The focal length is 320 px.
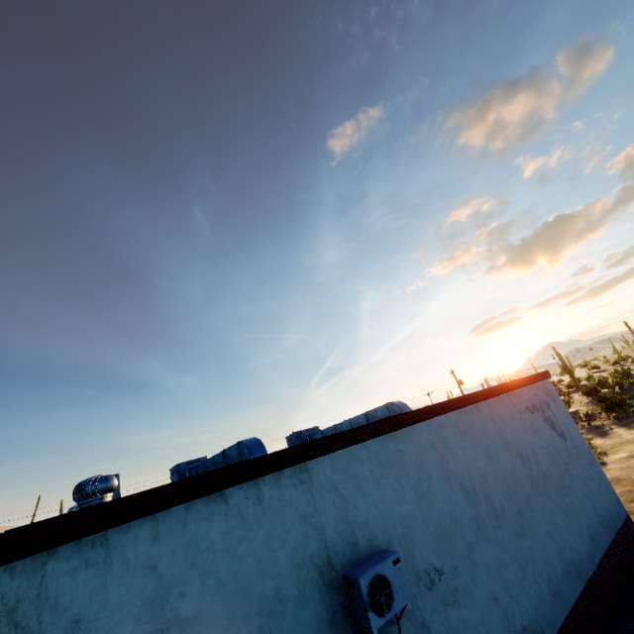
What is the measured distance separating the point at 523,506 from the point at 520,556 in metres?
1.04

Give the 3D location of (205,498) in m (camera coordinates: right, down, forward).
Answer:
(-1.36, 2.22, 3.88)

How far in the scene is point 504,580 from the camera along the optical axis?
5.64 meters

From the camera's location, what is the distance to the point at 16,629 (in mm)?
2713

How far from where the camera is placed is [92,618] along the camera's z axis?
2961mm

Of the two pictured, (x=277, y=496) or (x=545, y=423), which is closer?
(x=277, y=496)

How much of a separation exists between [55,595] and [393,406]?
28.0 feet

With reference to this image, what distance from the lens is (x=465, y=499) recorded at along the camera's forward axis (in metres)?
6.06

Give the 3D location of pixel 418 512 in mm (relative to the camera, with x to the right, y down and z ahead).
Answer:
(1723, 3320, 5379)

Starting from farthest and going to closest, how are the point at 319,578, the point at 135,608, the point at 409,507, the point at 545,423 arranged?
1. the point at 545,423
2. the point at 409,507
3. the point at 319,578
4. the point at 135,608

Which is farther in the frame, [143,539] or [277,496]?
[277,496]

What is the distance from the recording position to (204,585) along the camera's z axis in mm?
3486

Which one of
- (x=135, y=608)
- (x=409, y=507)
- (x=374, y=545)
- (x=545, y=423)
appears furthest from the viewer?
(x=545, y=423)

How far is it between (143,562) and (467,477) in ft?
18.9

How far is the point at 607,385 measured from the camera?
3912cm

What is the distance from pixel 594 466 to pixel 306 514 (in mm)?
9773

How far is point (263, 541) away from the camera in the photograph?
3.98 meters

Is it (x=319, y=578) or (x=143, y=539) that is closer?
(x=143, y=539)

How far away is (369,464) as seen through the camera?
5.34m

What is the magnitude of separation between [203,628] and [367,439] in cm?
319

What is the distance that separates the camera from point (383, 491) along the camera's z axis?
17.1ft

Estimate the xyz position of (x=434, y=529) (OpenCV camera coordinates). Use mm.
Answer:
(1993, 3608, 5383)

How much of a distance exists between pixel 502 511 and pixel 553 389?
18.7ft
